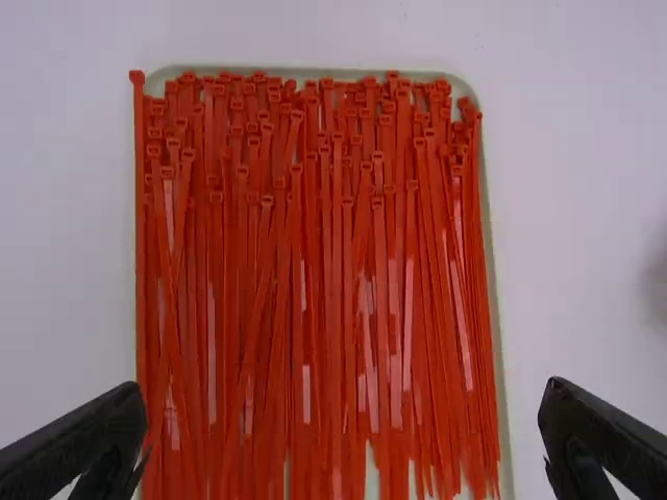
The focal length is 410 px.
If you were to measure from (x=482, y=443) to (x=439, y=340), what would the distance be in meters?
0.08

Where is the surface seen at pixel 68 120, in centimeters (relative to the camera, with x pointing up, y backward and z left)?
(9.6, -28.8, 19.6)

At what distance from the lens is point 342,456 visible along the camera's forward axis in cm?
28.7

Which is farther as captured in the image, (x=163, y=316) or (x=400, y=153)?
(x=400, y=153)

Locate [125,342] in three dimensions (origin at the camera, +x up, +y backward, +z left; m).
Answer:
(-0.060, -0.276, 0.148)

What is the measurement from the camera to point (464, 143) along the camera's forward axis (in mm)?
324

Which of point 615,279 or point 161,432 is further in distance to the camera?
point 615,279

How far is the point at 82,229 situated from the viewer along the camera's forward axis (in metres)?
0.28

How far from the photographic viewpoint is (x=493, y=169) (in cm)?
33.4

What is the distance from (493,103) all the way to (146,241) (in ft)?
0.97

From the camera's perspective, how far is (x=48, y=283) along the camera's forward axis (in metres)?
0.27

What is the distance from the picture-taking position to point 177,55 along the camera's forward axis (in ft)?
1.00

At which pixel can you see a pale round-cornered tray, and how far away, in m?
[313,70], 0.310 m

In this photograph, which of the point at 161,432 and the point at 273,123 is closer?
the point at 161,432

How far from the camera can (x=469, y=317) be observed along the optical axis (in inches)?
12.20

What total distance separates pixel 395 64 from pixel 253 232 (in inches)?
7.15

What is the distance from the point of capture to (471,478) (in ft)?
0.97

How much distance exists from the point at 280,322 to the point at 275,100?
0.529 feet
